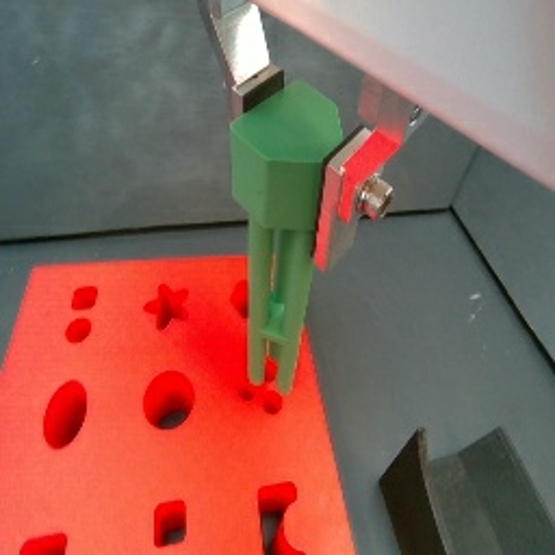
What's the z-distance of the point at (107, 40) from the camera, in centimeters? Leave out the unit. 36.4
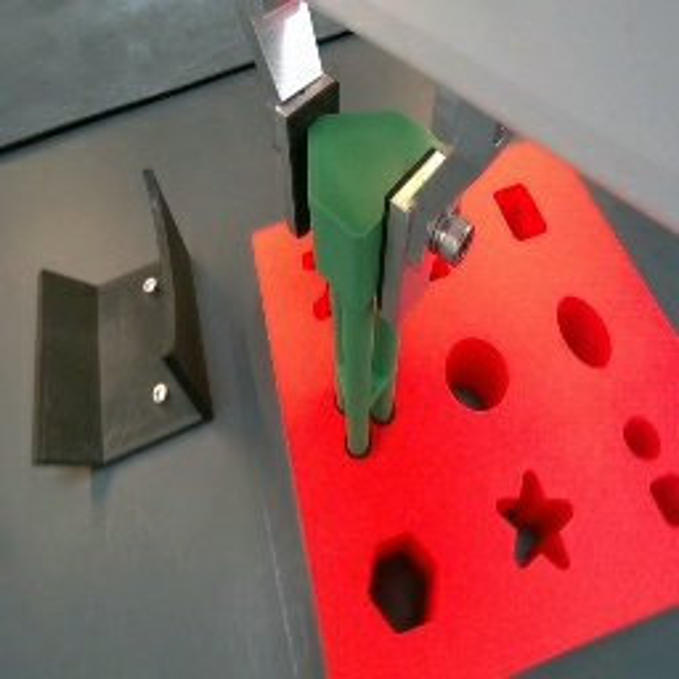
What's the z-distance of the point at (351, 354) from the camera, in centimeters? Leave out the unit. 16.0
